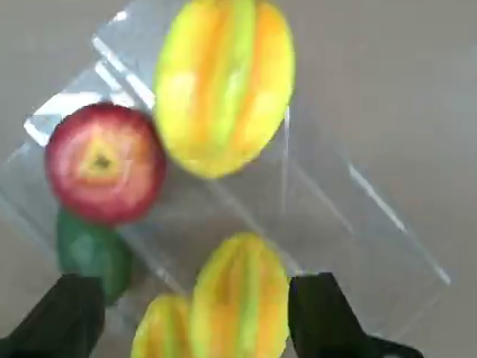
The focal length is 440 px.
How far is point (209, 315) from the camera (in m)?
0.291
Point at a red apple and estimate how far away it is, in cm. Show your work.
Position in the image: (105, 161)
Edges: (46, 146), (163, 180)
Span in pixels = √((163 − 46)² + (180 − 146)²) = 122 px
True span ≈ 7.4 cm
Distance from the camera = focal length × true span / span in pixels = 440 × 7.4 / 122 = 26.7 cm
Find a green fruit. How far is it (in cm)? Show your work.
Position in the image: (90, 249)
Edges: (57, 227), (130, 281)
Span in pixels = √((130 − 57)² + (281 − 227)²) = 91 px
True span ≈ 7.3 cm
Distance from the camera = focal length × true span / span in pixels = 440 × 7.3 / 91 = 35.3 cm
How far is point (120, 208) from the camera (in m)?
0.264
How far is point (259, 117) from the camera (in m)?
0.226
